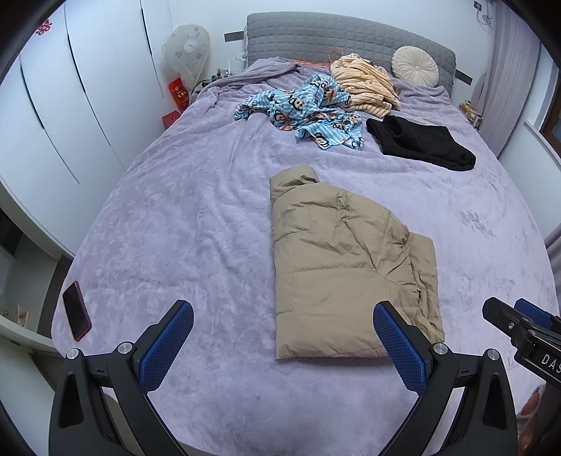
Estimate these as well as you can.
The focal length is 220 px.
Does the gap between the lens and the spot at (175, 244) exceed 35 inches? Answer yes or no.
no

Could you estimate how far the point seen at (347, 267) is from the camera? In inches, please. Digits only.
12.2

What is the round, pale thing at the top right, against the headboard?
It is a round cream-coloured cushion.

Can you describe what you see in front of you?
A wide bed with a pale purple cover and a grey padded headboard fills most of the view, with several pieces of clothing or fabric lying on it. An olive-beige garment is spread out in the middle, with blue patterned, cream striped and black ones further back. White cupboard doors stand on the left, a curtain hangs on the right, and your black and blue grippers reach in from the bottom and right.

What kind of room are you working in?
A bedroom

